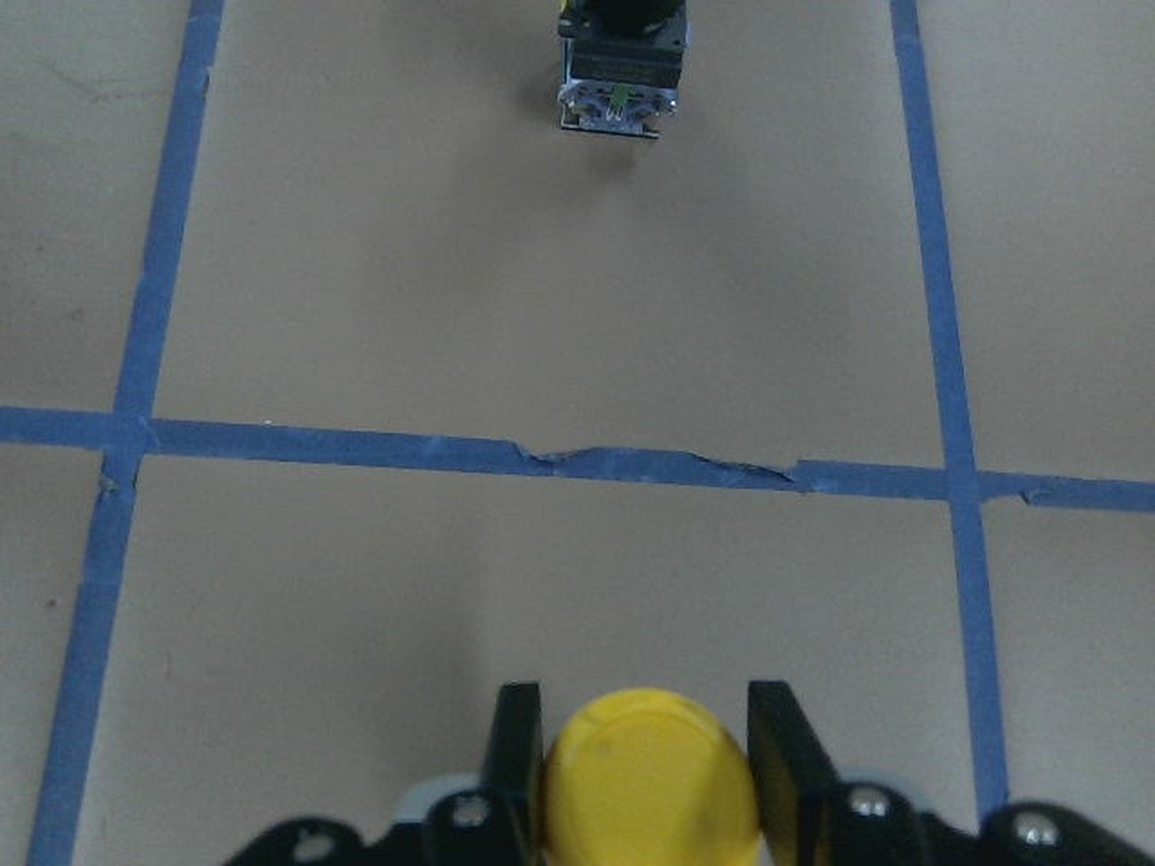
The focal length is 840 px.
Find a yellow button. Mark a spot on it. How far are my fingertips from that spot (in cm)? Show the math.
Where the fingertips would meet: pixel (642, 735), depth ~ 16.0 cm
Yellow button: pixel (646, 776), depth ~ 14.4 cm
Ahead = object depth - fingertip depth = 14.4 - 16.0 = -1.6 cm
Right of the fingertips ~ 0.0 cm
Down from the fingertips ~ 0.1 cm
Total distance = sqrt(ahead**2 + right**2 + down**2) = sqrt((-1.6)**2 + 0.0**2 + 0.1**2) = 1.6 cm
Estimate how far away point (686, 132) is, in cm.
27.3
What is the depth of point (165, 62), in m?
0.257
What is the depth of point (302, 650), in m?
0.218
